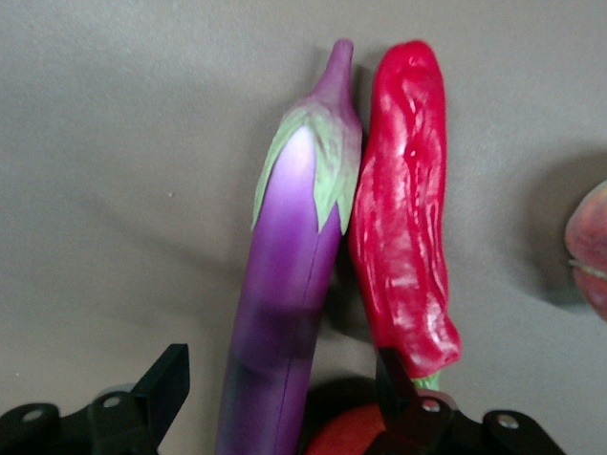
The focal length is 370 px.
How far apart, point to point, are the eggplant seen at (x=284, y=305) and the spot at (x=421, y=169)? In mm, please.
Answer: approximately 72 mm
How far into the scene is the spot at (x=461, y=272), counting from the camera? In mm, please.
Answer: approximately 173 mm
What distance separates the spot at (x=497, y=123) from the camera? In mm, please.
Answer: approximately 159 mm
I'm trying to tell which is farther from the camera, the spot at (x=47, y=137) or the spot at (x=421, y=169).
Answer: the spot at (x=47, y=137)
